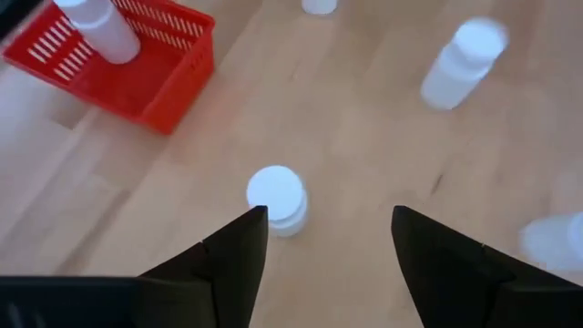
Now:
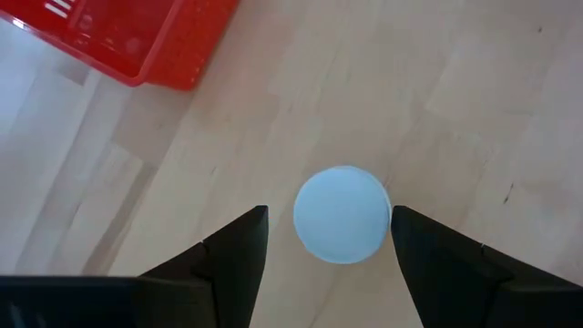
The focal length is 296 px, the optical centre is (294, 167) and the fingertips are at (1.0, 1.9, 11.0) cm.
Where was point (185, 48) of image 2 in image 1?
[172, 103]
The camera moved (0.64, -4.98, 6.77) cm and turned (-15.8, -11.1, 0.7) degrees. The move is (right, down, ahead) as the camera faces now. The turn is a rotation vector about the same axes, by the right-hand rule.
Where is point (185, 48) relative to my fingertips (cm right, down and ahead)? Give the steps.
Same point in image 1: (172, 103)
Lens distortion: small
With the camera's turn undone = (172, 103) rotated by (15.8, 11.1, -0.7) degrees = (225, 18)
Shift in x = 225 - 185 = 40 px
Pixels from centre = 225 - 294 = -69 px
Depth = (focal length × move right - pixels from centre × move ahead) / shift = (296 × 0.64 - (-69) × 6.77) / 40 = (189.44 - (-467.13)) / 40 = 656.57 / 40 = 16.4 cm
Right of the camera = (x - centre x) × depth / focal length = (185 - 294) × 16.4 / 296 = -6.0 cm
Down from the camera = (y - centre y) × depth / focal length = (48 - 167) × 16.4 / 296 = -6.6 cm
From the fingertips = (right, down, depth) - fingertips = (-6.0, -6.6, 16.4) - (1.0, 1.9, 11.0) = (-7.0, -8.5, 5.4) cm
Between the fingers? no
